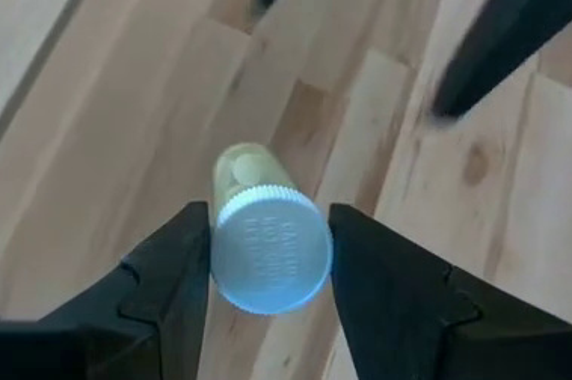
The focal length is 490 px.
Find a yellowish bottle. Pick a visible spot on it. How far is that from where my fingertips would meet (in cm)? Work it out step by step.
Where the fingertips would meet: at (277, 228), depth ≈ 11.0 cm
Yellowish bottle: at (270, 229), depth ≈ 9.5 cm
Ahead = object depth − fingertip depth = 9.5 − 11.0 = -1.5 cm
Right of the fingertips ≈ -0.3 cm
Down from the fingertips ≈ -0.2 cm
Total distance = √(ahead² + right² + down²) = √((-1.5)² + (-0.3)² + (-0.2)²) = 1.5 cm
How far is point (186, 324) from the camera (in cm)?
7.3
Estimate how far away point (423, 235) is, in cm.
35.3
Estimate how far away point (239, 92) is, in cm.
36.4
